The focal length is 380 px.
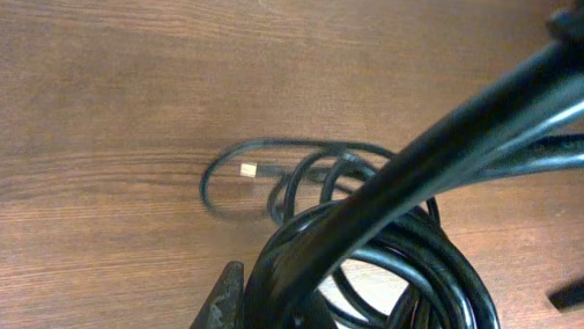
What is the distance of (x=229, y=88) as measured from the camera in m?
0.409

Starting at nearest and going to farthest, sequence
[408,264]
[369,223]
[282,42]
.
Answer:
[369,223], [408,264], [282,42]

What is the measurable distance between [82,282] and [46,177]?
0.320 feet

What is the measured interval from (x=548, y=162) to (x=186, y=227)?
0.335 metres

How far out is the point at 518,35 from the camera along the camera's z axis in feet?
2.052

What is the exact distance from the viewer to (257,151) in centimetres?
40.6

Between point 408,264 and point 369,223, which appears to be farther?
point 408,264

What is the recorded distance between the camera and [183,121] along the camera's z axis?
15.02 inches

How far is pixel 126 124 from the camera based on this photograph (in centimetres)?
36.0

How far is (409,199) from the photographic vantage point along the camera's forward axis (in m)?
0.066

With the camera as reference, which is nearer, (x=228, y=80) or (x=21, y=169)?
(x=21, y=169)

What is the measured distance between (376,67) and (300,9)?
0.124m

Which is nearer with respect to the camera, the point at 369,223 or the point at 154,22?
the point at 369,223

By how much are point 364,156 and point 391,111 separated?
7.8 cm

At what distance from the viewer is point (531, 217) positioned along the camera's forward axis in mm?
545

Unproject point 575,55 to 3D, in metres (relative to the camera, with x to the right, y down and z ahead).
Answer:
(0.037, -0.014, 0.050)

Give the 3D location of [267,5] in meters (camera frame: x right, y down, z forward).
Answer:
(-0.030, -0.195, 0.451)

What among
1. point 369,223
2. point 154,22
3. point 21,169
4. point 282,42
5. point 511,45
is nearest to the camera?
point 369,223

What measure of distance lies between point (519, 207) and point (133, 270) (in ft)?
1.658

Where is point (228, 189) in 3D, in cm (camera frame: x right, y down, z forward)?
(-6.6, 2.5, 38.5)

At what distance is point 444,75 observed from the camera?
53.9 centimetres

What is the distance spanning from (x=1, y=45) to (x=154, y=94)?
5.62 inches

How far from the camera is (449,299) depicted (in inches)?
4.05
